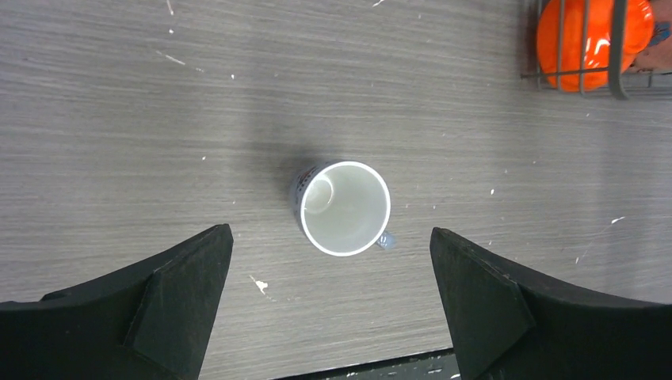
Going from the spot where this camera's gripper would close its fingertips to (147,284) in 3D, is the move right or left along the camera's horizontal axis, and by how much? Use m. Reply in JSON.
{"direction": "left", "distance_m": 0.043}

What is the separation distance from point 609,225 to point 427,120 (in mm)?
335

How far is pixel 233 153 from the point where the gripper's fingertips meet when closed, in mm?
177

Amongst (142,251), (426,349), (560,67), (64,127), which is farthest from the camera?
(426,349)

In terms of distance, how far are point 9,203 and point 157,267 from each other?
24.7 centimetres

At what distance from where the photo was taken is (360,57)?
1.058 feet

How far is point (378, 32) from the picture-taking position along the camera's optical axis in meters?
0.325

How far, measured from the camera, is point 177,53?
0.891 feet

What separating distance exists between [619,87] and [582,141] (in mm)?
174

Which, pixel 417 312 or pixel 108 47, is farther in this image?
pixel 417 312

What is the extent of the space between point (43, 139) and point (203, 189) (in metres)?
0.117

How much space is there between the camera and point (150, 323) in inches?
3.31

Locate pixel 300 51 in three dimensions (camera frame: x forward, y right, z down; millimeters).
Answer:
(303, -31, -124)

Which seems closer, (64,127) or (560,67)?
(64,127)

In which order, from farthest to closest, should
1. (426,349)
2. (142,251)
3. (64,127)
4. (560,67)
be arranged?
(426,349), (560,67), (142,251), (64,127)

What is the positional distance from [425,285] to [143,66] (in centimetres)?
34.3

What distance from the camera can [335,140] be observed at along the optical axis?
325 millimetres

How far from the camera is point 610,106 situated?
444mm

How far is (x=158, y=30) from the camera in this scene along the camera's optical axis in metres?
0.265

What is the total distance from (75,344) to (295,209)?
0.635 feet

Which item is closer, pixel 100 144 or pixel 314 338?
pixel 100 144

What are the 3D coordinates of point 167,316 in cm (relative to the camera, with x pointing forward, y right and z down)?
(9.2, -4.6, 3.4)

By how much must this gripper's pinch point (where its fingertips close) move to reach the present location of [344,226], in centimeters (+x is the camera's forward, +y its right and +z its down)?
(13.0, 1.0, 1.1)

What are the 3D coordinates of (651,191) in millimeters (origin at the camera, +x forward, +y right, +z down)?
(496, 463, 0)

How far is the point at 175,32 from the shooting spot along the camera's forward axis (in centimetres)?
26.9

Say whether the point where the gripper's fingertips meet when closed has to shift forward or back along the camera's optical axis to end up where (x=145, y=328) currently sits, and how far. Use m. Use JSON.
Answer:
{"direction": "back", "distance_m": 0.067}

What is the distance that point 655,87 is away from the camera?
0.468 m
